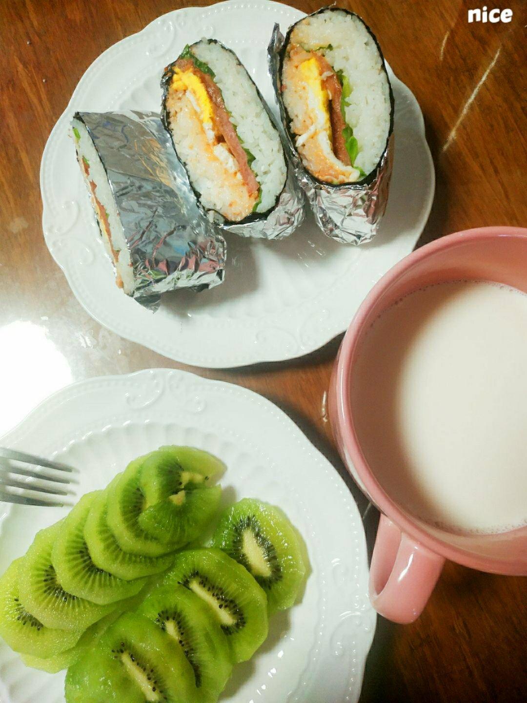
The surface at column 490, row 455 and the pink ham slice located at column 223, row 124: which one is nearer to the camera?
surface at column 490, row 455
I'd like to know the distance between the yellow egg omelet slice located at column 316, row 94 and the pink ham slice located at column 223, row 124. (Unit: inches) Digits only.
1.7
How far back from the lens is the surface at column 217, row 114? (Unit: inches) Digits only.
12.2
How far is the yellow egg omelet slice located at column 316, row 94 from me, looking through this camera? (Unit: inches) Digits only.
11.9
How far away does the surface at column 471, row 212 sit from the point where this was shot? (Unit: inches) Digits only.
12.8
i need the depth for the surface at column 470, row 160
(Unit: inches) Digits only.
12.9
